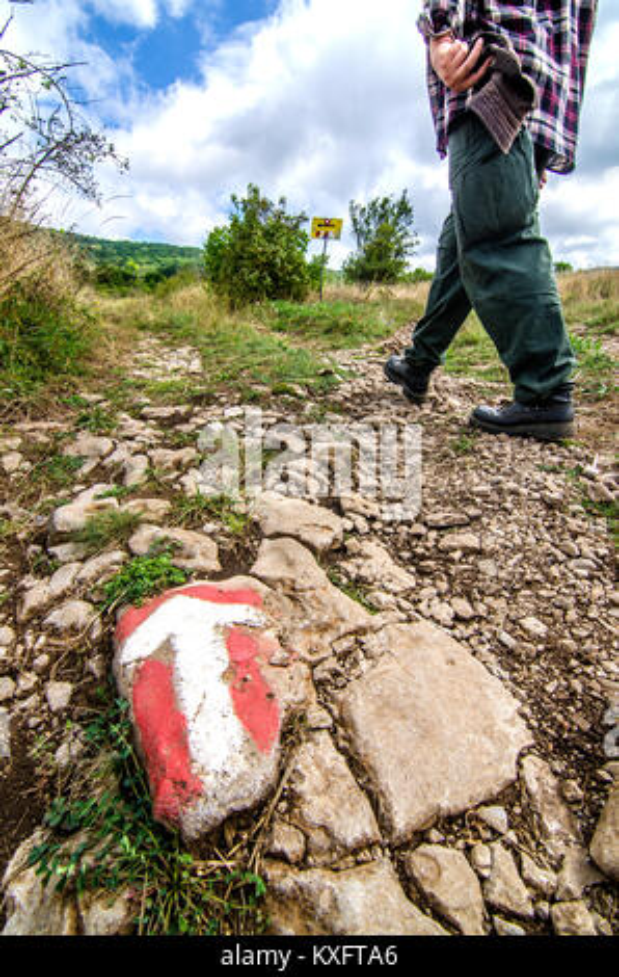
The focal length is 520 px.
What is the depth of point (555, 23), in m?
1.153
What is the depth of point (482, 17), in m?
1.105
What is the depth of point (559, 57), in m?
1.165
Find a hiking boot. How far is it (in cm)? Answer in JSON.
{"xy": [530, 416], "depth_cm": 133.3}
